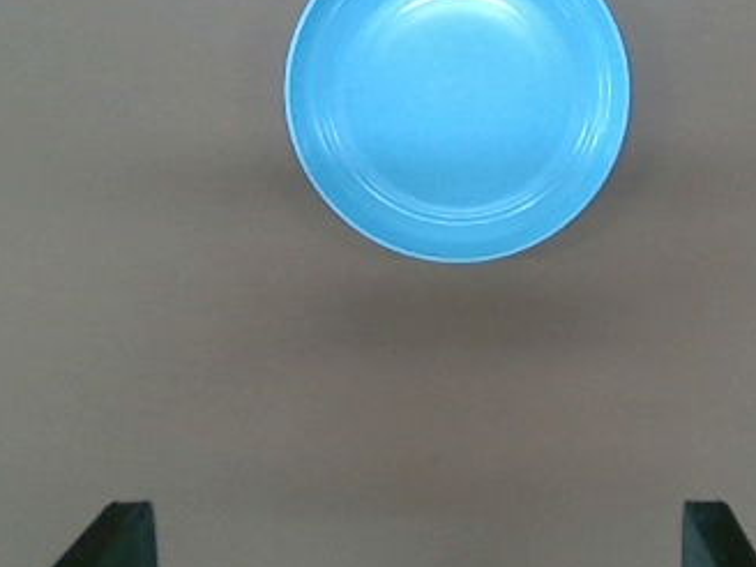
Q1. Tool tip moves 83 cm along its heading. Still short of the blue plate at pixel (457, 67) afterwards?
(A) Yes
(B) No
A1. B

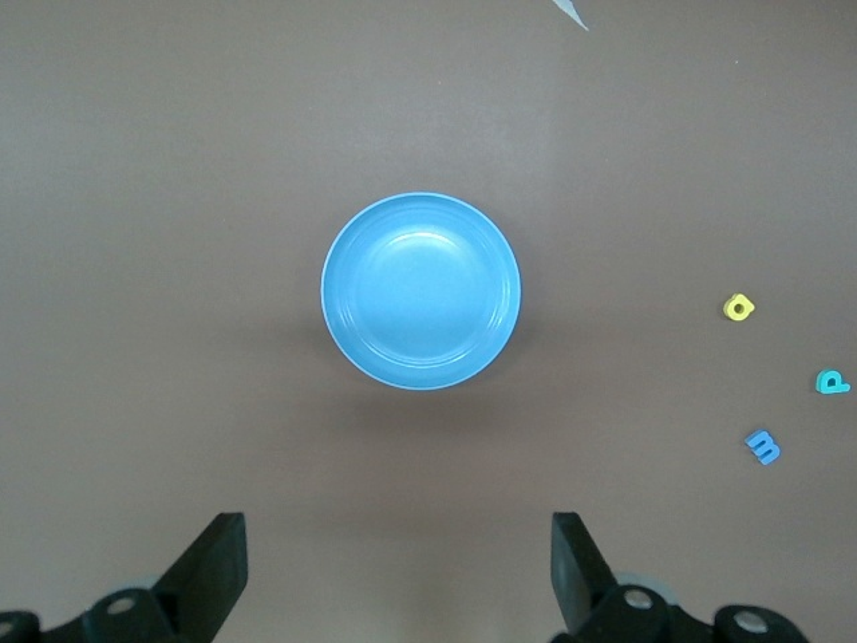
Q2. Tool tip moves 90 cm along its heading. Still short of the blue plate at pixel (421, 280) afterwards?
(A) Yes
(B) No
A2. B

